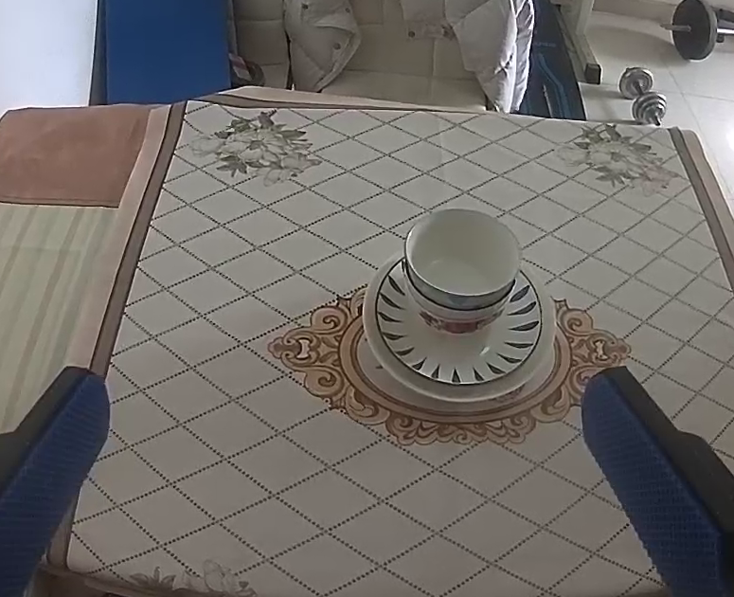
Question: What's the range from the camera to the surface at (226,371)? Use cm. A rough figure will do. Leave out the unit.
Answer: 60

Question: Work out whether the surface at (529,345) or the surface at (191,160) is the more distant one.
Answer: surface at (191,160)

Question: Which is nearer in depth, the surface at (437,110) or the surface at (355,0)?
Answer: surface at (437,110)

Question: Give the depth of the surface at (197,112) relative to the camera. Use cm. A rough figure will do. Leave out the unit.
Answer: 82

